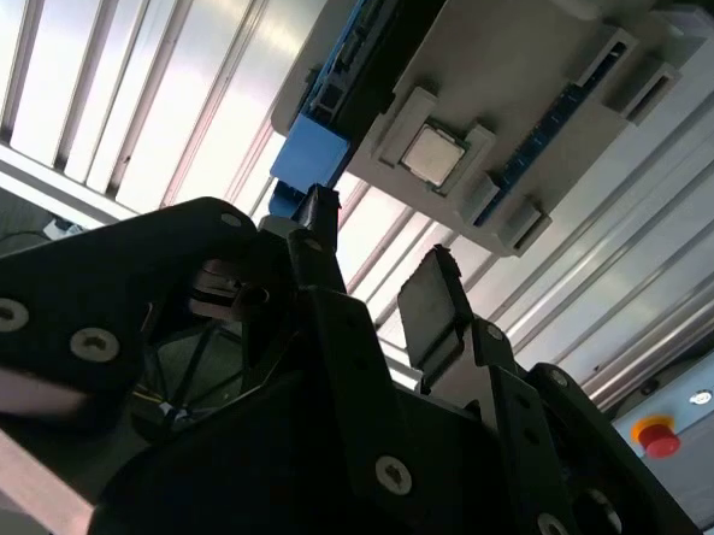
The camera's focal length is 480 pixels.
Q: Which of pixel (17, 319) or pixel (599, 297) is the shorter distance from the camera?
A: pixel (17, 319)
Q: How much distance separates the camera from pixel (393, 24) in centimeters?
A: 15.8 cm
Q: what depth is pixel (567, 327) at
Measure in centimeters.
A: 41.9 cm
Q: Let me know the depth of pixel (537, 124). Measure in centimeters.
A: 31.9 cm
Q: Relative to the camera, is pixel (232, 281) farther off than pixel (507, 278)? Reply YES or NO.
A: NO
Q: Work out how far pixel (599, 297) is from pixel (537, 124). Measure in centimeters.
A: 16.7 cm
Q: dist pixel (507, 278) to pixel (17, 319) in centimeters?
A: 37.2 cm
